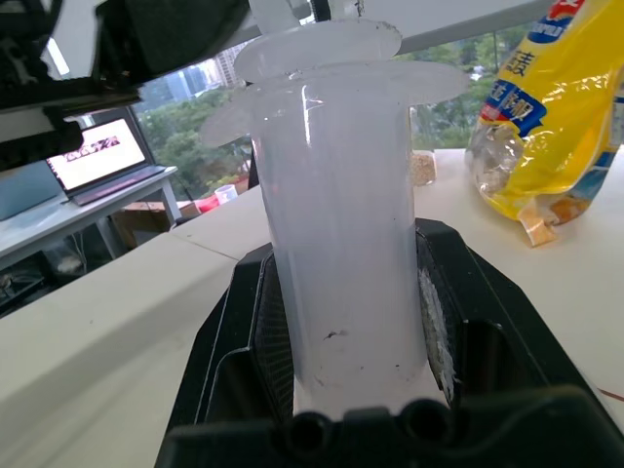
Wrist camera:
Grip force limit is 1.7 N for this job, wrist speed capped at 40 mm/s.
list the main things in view Syringe-like cylinder, black gripper, yellow bag, laptop, tables, windows, trees outside
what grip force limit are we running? The grip force limit is 1.7 N.
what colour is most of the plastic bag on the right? Mostly yellow
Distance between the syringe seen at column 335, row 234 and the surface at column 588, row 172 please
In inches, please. Around 13 inches
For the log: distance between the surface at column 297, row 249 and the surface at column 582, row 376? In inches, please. Around 2 inches
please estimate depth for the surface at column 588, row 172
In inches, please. Around 12 inches
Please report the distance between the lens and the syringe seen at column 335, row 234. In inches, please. Around 3 inches
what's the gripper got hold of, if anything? It's holding a translucent white plastic cylinder with a flanged top, which looks like a large syringe.
